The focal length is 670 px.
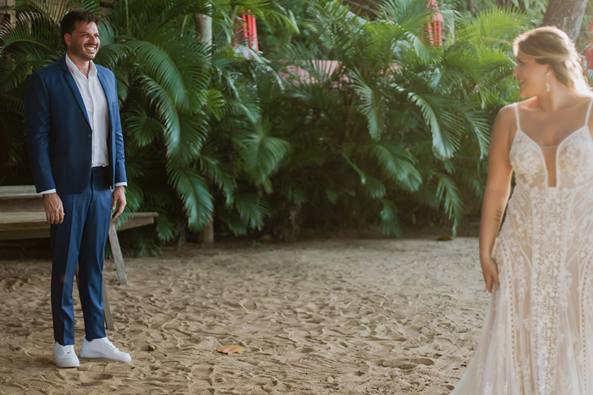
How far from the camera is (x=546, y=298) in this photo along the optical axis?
2.60m

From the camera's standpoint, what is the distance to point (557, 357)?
2.57 metres

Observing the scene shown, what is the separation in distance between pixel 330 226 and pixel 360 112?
1868 mm

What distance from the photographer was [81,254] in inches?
164

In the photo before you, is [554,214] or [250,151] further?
[250,151]

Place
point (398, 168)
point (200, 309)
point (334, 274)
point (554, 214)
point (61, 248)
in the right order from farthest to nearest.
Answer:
point (398, 168), point (334, 274), point (200, 309), point (61, 248), point (554, 214)

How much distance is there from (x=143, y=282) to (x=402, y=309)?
8.48 feet

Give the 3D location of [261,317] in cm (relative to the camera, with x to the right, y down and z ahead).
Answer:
(-28, 96, 533)

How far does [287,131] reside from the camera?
8.86m

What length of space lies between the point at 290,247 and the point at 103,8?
12.6 ft

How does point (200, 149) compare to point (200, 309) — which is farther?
point (200, 149)

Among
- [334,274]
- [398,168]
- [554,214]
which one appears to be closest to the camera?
[554,214]

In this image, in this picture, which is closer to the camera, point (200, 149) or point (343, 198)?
point (200, 149)

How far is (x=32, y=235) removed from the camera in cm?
557

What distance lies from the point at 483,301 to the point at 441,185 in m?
3.52

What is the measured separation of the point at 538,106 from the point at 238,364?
2443 millimetres

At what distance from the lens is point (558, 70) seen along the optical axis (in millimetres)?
2544

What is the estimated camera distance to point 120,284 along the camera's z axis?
6450mm

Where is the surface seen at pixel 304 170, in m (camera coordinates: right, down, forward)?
(0.11, -0.38, 9.31)

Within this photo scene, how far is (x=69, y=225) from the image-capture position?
398 centimetres

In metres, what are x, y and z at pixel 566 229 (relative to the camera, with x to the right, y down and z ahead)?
(1.05, 0.12, 2.59)

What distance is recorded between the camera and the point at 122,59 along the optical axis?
7.56m

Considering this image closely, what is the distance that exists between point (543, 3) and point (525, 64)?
56.8ft
